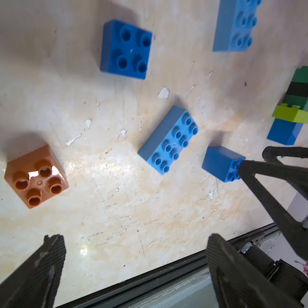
(1) in gripper-cam coordinates, is the black rail at (152, 277) an up move or a down move?
Solution: down
(2) Quick one: depth of the black rail at (152, 277)? I need it in centimetres.
Solution: 29.6
(3) Operator question: how far should I jog the arm left/right and up/down to center on the brown square brick at (36, 177)? I need it in centimetres. Count right and up as positive.
Solution: (-7.0, +1.5)
(4) Compute the lateral displacement of the black rail at (152, 277) from the center of the fingertips. I need it in centimetres. Positive means right.
Solution: +3.2
